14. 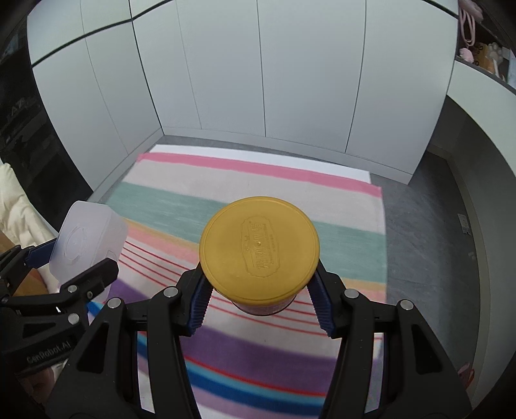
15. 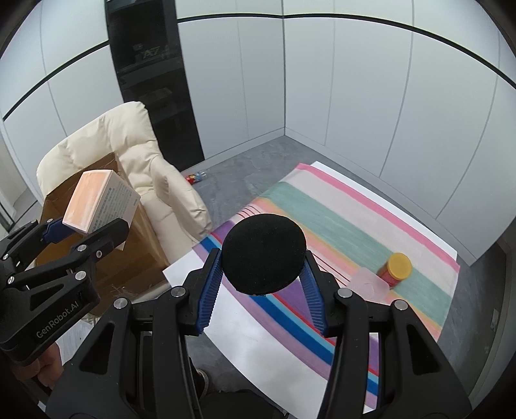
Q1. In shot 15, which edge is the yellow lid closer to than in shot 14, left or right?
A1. right

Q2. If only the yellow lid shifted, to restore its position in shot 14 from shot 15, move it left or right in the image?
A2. left

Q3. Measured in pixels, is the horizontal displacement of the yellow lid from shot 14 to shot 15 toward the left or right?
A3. right

